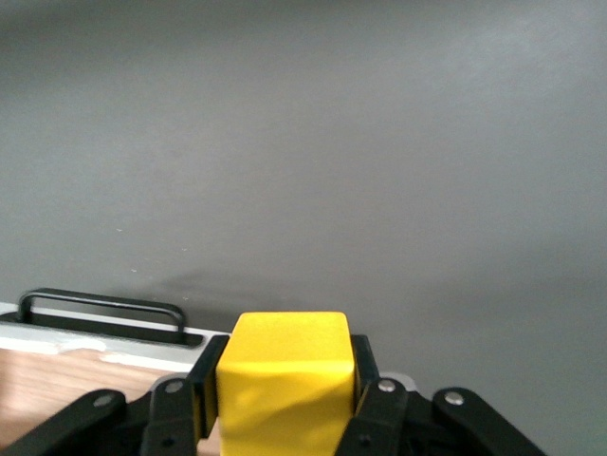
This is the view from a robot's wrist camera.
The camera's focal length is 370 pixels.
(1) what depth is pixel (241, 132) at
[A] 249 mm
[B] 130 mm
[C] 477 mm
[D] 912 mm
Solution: C
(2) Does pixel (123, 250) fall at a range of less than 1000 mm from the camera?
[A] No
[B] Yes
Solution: B
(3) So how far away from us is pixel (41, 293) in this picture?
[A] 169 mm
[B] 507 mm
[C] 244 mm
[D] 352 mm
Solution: D
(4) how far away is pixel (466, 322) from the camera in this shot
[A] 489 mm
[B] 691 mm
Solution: A
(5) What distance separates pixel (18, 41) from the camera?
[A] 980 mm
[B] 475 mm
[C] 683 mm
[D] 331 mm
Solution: B
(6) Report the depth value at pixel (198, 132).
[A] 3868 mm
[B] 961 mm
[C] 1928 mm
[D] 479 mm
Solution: D
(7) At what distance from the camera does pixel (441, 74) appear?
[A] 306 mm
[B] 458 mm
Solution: B
